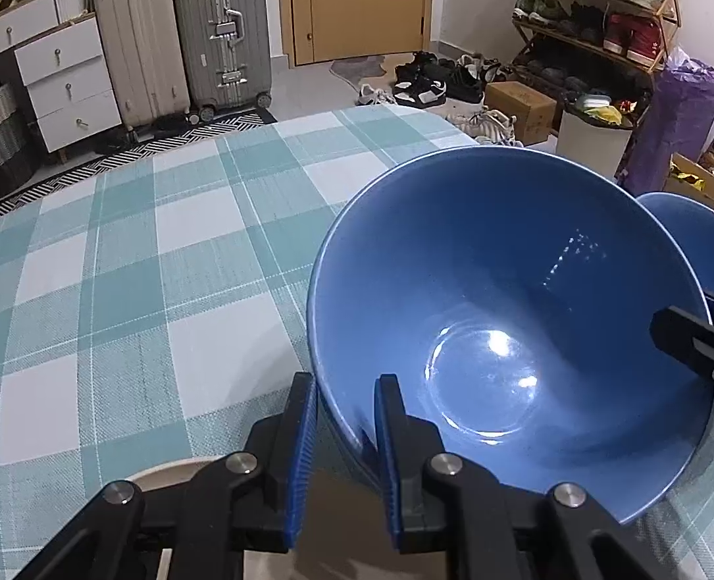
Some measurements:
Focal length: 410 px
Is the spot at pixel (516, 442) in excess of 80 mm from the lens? Yes
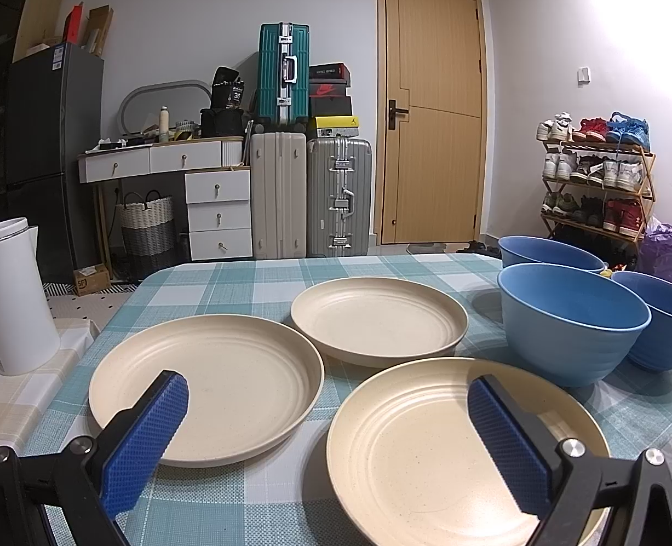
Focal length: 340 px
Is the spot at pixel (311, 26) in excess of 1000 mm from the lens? Yes
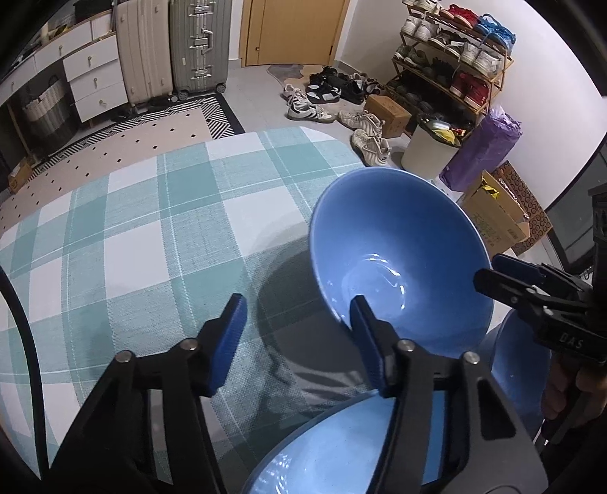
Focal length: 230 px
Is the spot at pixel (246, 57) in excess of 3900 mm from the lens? No
